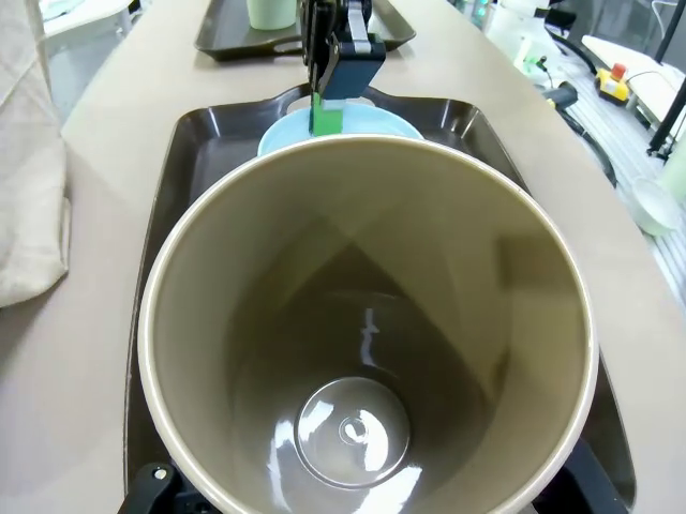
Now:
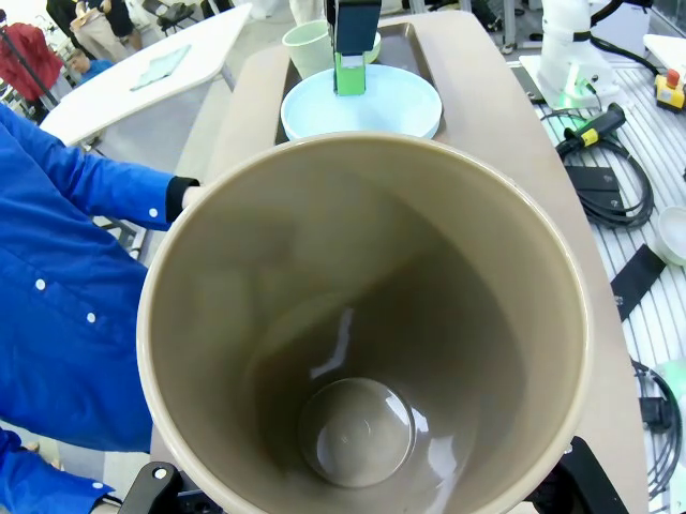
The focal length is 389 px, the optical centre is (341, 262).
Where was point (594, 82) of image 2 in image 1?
[543, 62]
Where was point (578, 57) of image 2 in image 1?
[531, 33]
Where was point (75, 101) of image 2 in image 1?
out of view
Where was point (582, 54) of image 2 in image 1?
[536, 31]
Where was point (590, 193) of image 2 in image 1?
hidden
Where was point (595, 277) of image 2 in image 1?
[621, 217]
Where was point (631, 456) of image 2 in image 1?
out of view
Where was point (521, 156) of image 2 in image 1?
[508, 91]
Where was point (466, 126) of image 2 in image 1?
[439, 57]
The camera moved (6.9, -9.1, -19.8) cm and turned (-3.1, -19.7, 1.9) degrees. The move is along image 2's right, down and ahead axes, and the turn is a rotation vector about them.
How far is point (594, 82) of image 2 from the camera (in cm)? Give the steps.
In image 1: (543, 62)
Lens distortion: too large to triangulate
Depth by eye ~ 69.5 cm
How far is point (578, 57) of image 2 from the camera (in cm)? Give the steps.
In image 1: (531, 33)
Lens distortion: too large to triangulate
Depth by eye ~ 66.2 cm
